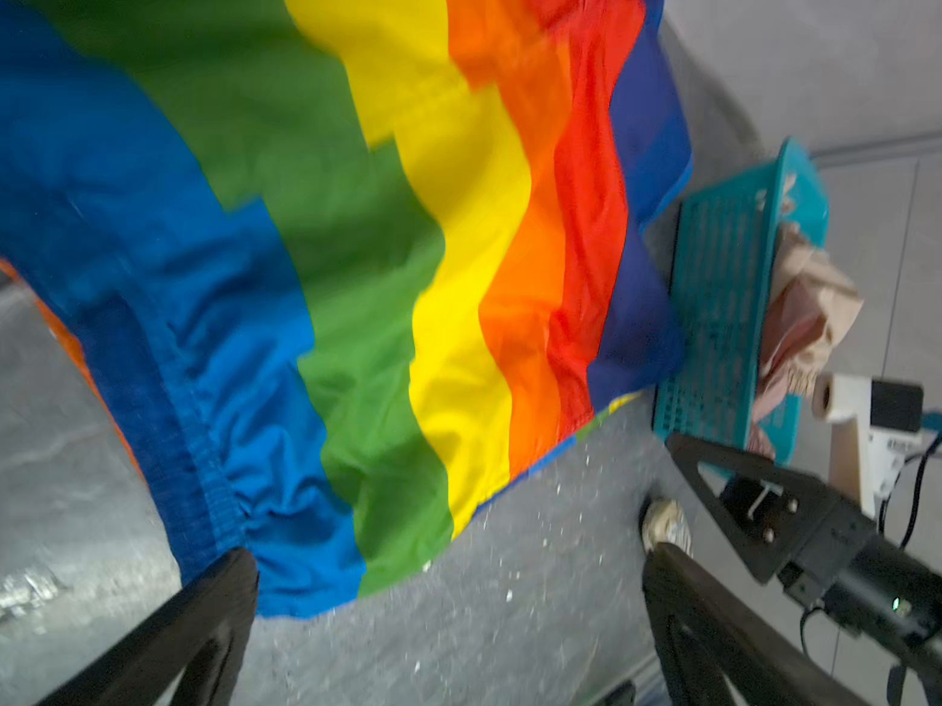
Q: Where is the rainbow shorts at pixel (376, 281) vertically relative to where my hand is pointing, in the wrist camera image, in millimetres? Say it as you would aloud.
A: Up by twenty-nine millimetres
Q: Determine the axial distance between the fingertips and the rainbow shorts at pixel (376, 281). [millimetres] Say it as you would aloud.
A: One hundred seventeen millimetres
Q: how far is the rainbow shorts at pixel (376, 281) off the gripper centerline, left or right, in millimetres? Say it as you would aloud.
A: Left by thirty-three millimetres
